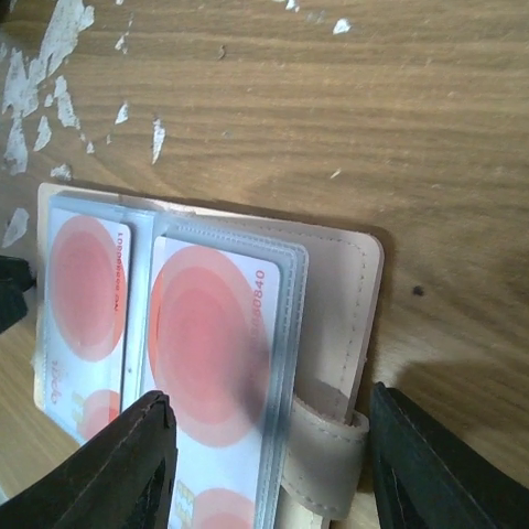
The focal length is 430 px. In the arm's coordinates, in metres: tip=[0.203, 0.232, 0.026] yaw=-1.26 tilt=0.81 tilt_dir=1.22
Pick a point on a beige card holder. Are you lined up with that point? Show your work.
Beige card holder: pixel (346, 259)
Going straight down, the gripper lands at: (292, 405)
Error right in the picture ~ 0.012 m
Error up in the picture ~ 0.035 m
Picture right, in the arm's axes = (cos(yaw), sin(yaw)) = (cos(-1.26), sin(-1.26)) = (0.306, -0.952)
Picture up, in the arm's axes = (-sin(yaw), cos(yaw)) = (0.952, 0.306)
Move = error right * picture right + error up * picture up = 0.012 * (0.306, -0.952) + 0.035 * (0.952, 0.306) = (0.037, -0.001) m
Goal = tip + move = (0.203, 0.232) + (0.037, -0.001) = (0.240, 0.231) m
Length of the move = sqrt(0.037**2 + (-0.001)**2) = 0.037 m
Lined up (within 0.02 m)? 0.037 >= 0.02, so no
